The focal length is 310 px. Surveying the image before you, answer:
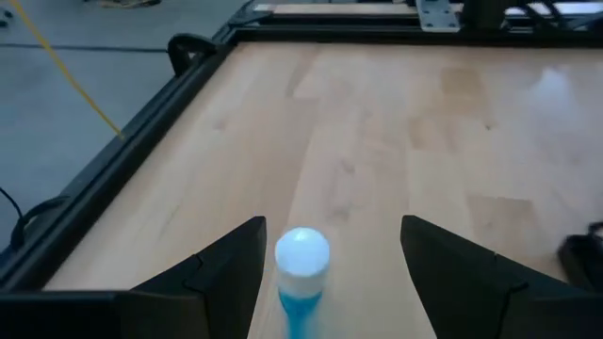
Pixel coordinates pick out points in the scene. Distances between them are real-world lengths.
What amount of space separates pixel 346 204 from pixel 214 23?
3.122 metres

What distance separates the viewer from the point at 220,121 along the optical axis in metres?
0.331

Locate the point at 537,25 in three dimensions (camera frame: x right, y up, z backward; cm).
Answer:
(31.9, 20.1, -41.2)

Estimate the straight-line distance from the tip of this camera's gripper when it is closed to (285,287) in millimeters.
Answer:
34

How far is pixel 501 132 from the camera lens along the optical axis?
0.290 meters

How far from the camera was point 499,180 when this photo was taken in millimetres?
248

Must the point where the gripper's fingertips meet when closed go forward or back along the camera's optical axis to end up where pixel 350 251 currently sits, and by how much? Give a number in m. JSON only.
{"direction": "forward", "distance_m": 0.104}

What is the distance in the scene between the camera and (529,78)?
35.0 cm

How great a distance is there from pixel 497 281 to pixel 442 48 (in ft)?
1.417

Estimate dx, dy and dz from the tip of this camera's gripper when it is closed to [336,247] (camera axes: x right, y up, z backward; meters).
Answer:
(0.013, -0.034, -0.107)

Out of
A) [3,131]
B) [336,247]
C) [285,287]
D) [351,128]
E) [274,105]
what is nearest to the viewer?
[285,287]

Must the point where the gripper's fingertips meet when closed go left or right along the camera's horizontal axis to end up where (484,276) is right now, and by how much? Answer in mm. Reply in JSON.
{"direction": "right", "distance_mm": 28}

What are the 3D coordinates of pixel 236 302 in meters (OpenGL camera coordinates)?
(-0.017, -0.032, -0.075)

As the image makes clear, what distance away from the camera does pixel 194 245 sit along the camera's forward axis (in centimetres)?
22.6

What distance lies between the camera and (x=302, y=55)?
428mm

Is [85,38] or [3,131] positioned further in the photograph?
[85,38]

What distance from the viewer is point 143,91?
2067 mm

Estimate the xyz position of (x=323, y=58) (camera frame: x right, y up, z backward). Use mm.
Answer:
(27, 156, -418)

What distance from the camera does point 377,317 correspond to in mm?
182

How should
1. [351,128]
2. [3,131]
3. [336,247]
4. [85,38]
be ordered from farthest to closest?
[85,38]
[3,131]
[351,128]
[336,247]

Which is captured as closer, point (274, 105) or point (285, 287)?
point (285, 287)

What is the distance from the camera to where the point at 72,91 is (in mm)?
2161

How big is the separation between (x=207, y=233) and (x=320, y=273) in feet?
0.462

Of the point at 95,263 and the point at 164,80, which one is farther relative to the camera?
the point at 164,80

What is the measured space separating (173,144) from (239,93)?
105 millimetres

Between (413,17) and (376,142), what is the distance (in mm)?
282

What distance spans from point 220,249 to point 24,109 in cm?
274.7
